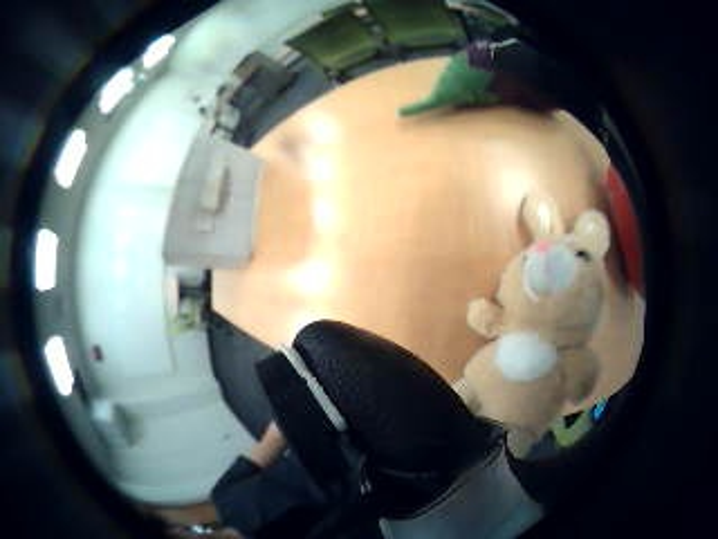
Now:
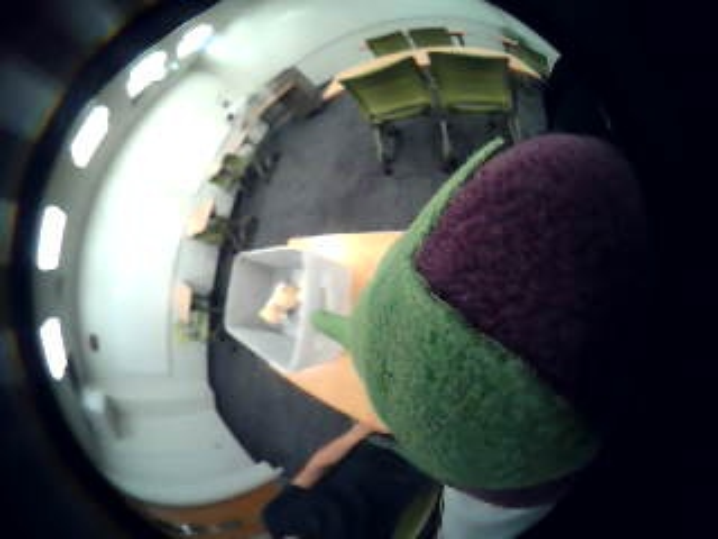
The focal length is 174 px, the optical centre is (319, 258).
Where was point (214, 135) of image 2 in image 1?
[188, 131]
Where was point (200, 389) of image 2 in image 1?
[206, 382]
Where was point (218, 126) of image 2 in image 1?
[192, 122]
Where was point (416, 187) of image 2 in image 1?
hidden
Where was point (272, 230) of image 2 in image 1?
hidden
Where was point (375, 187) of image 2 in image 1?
hidden
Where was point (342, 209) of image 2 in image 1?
hidden
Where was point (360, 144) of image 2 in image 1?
hidden
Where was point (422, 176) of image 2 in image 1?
hidden
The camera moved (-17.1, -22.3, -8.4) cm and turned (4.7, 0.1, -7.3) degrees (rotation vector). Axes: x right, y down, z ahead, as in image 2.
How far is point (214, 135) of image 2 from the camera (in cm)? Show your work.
Same point in image 1: (188, 131)
Lens distortion: too large to triangulate
Estimated depth ≈ 260.1 cm
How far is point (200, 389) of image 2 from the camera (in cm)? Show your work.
Same point in image 1: (206, 382)
Lens distortion: too large to triangulate
Estimated depth ≈ 227.7 cm
